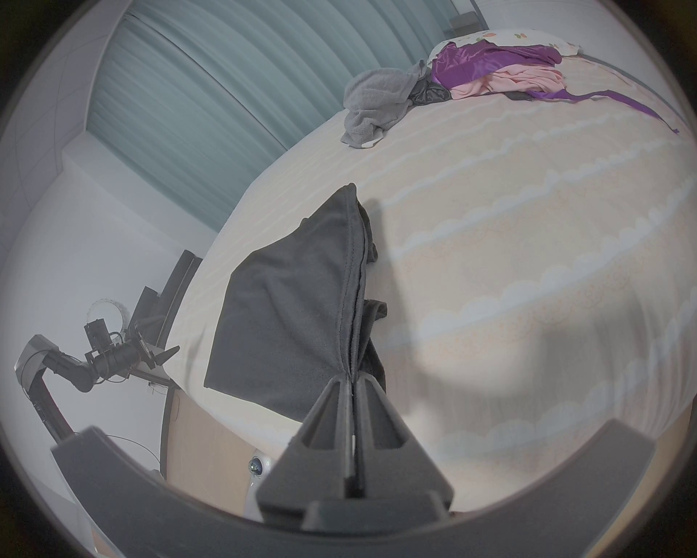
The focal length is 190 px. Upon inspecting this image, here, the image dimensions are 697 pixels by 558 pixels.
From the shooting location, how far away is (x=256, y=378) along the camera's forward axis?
0.557 ft

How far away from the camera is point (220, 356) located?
226mm

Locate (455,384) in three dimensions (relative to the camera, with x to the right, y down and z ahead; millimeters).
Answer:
(63, 61, 93)

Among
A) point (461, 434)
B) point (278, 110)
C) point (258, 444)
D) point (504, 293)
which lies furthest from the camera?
point (278, 110)

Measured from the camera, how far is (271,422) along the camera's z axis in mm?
149

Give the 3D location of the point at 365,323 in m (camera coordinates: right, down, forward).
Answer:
(0.012, 0.030, 0.128)

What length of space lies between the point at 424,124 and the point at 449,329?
345 mm

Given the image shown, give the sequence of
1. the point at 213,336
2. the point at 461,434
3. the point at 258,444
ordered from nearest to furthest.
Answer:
the point at 461,434 < the point at 258,444 < the point at 213,336

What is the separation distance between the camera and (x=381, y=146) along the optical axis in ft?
0.965

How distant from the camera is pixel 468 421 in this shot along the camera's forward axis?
0.078 metres

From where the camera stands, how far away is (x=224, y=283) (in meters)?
0.424

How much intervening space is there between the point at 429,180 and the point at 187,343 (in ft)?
2.212

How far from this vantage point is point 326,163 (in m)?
0.412

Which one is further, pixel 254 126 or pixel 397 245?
pixel 254 126

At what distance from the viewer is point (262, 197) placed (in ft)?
2.191

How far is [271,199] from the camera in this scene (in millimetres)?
548

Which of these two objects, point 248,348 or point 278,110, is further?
point 278,110

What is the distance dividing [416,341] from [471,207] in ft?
0.404

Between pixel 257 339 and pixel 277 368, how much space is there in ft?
0.170

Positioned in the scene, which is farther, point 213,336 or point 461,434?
point 213,336

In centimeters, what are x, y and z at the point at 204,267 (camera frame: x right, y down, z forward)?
(-69.3, -6.0, 77.3)

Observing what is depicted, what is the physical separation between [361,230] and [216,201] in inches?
95.53

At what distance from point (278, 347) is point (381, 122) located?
43.6cm
